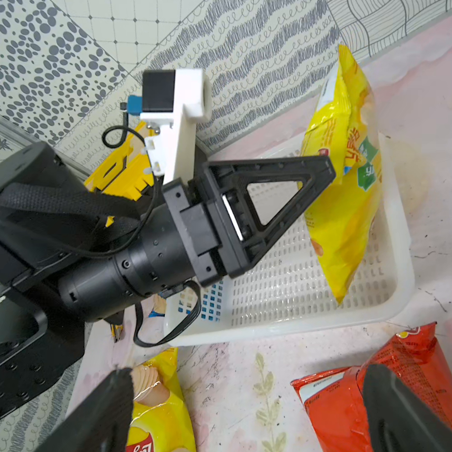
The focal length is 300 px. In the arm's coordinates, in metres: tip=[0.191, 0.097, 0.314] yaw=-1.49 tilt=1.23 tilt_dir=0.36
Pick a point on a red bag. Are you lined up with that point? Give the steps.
Red bag: pixel (412, 355)
Spot straight below the gripper: (444, 440)
Error right in the picture ≈ 0.006 m, after correcting for the viewing angle (in raw pixels, the point is left of the landing spot)
Error up in the picture ≈ 0.057 m
Picture right, in the arm's axes = (cos(yaw), sin(yaw)) = (cos(-1.49), sin(-1.49)) = (0.081, -0.997)
Picture up, in the arm's axes = (-sin(yaw), cos(yaw)) = (0.997, 0.081)
Move = error right × picture right + error up × picture up = 0.006 × (0.081, -0.997) + 0.057 × (0.997, 0.081) = (0.057, -0.001) m
New position = tip + move = (0.191, 0.097) + (0.057, -0.001) = (0.248, 0.096) m
Distance to move = √(0.057² + (-0.001)²) = 0.057 m
Lined up (within 0.02 m)? 0.057 ≥ 0.02, so no
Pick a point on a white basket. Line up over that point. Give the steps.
White basket: pixel (280, 299)
Spot straight below the gripper: (444, 440)
Error right in the picture ≈ -0.167 m
Error up in the picture ≈ 0.171 m
Picture right, in the arm's axes = (cos(yaw), sin(yaw)) = (cos(-1.49), sin(-1.49)) = (0.081, -0.997)
Picture up, in the arm's axes = (-sin(yaw), cos(yaw)) = (0.997, 0.081)
Move = error right × picture right + error up × picture up = -0.167 × (0.081, -0.997) + 0.171 × (0.997, 0.081) = (0.157, 0.180) m
New position = tip + move = (0.191, 0.097) + (0.157, 0.180) = (0.348, 0.277) m
Distance to move = √(0.157² + 0.180²) = 0.239 m
Lined up before the move (within 0.02 m)? 0.239 ≥ 0.02, so no
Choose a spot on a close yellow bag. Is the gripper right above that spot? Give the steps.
Close yellow bag: pixel (340, 136)
Spot straight below the gripper: (444, 440)
Error right in the picture ≈ 0.031 m, after correcting for the viewing angle (in raw pixels, the point is left of the landing spot)
Error up in the picture ≈ 0.162 m
Picture right, in the arm's axes = (cos(yaw), sin(yaw)) = (cos(-1.49), sin(-1.49)) = (0.081, -0.997)
Picture up, in the arm's axes = (-sin(yaw), cos(yaw)) = (0.997, 0.081)
Move = error right × picture right + error up × picture up = 0.031 × (0.081, -0.997) + 0.162 × (0.997, 0.081) = (0.164, -0.018) m
New position = tip + move = (0.191, 0.097) + (0.164, -0.018) = (0.355, 0.079) m
Distance to move = √(0.164² + (-0.018)²) = 0.165 m
Lined up (within 0.02 m)? 0.165 ≥ 0.02, so no
